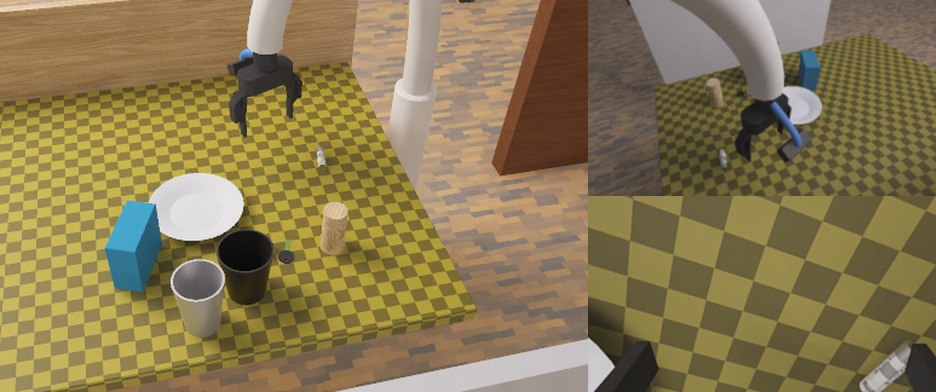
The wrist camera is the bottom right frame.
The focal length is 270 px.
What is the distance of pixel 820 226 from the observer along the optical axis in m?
0.143

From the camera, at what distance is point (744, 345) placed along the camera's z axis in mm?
193

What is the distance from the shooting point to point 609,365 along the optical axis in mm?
183

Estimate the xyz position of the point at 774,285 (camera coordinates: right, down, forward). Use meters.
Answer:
(0.008, -0.006, 0.165)

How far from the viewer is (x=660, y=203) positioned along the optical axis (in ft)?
0.477

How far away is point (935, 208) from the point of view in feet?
0.431

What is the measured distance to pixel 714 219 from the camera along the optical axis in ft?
0.482

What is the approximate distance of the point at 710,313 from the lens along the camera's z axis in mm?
181

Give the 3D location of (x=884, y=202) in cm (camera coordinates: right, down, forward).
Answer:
(6.4, -4.8, 13.3)

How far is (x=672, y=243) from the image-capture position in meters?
0.157

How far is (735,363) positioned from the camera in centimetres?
20.4

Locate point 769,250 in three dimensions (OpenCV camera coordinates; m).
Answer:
(0.005, -0.025, 0.153)
